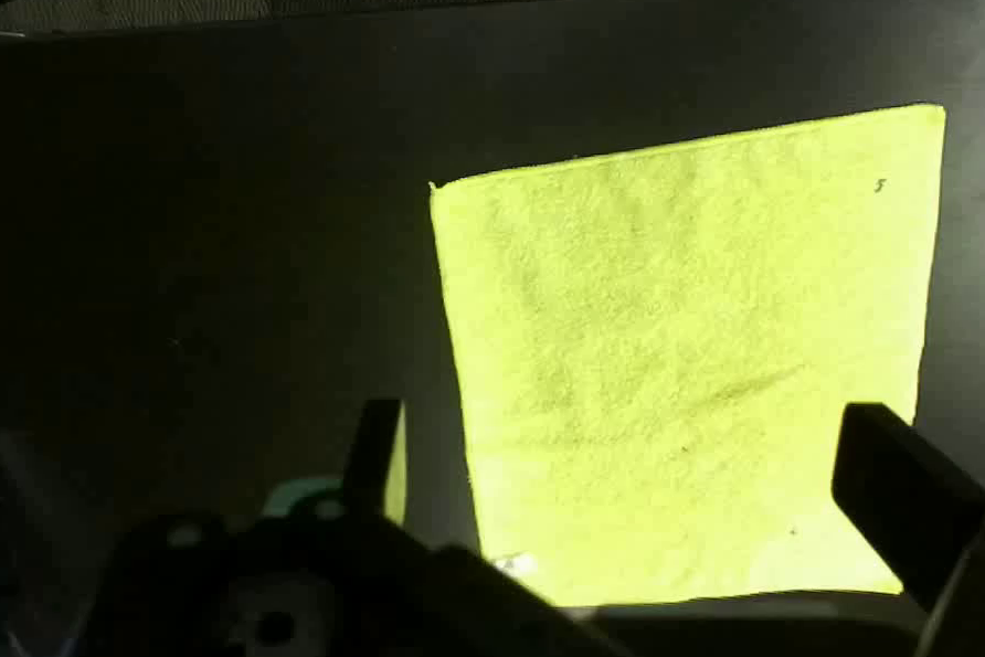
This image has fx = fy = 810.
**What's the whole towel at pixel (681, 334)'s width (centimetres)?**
31.9

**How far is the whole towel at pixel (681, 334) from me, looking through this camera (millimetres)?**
558

